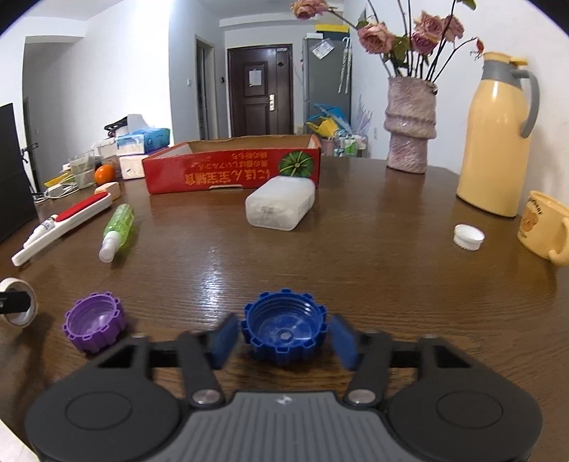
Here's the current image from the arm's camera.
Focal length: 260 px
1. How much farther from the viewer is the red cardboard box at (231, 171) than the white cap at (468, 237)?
From the camera, the red cardboard box at (231, 171) is more distant than the white cap at (468, 237) by 16.8 cm.
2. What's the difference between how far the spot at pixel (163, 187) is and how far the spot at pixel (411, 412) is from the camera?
The distance from the camera to the spot at pixel (163, 187) exceeds that to the spot at pixel (411, 412) by 40.0 cm.
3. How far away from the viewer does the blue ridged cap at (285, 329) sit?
From the lens, the blue ridged cap at (285, 329) is about 16.4 cm away.
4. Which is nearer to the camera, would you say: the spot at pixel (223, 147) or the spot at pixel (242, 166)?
Out of the spot at pixel (223, 147) and the spot at pixel (242, 166), closest to the camera is the spot at pixel (242, 166).
